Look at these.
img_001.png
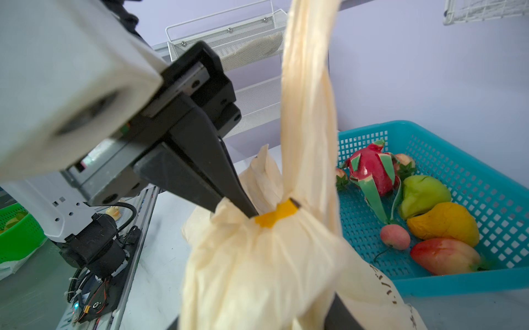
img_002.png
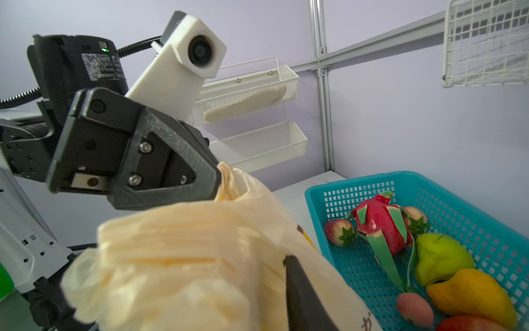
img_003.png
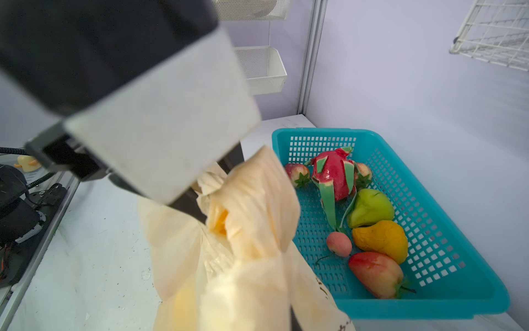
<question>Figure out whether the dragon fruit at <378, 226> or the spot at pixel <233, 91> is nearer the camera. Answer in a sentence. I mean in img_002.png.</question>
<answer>Comparing how far the spot at pixel <233, 91> and the dragon fruit at <378, 226> are from the camera, the nearer is the dragon fruit at <378, 226>.</answer>
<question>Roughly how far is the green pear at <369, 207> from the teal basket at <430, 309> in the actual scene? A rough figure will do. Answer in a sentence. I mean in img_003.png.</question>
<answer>Measured point to point, the green pear at <369, 207> and the teal basket at <430, 309> are 17 centimeters apart.</answer>
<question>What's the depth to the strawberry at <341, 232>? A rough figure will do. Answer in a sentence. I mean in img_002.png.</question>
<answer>The z-distance from the camera to the strawberry at <341, 232> is 40 centimeters.</answer>
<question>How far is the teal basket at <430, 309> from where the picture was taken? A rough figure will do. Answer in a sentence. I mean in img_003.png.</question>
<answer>From where the picture was taken, the teal basket at <430, 309> is about 20 centimeters away.</answer>
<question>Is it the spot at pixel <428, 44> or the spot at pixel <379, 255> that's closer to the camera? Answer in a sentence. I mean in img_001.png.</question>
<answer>Comparing how far the spot at pixel <428, 44> and the spot at pixel <379, 255> are from the camera, the nearer is the spot at pixel <379, 255>.</answer>
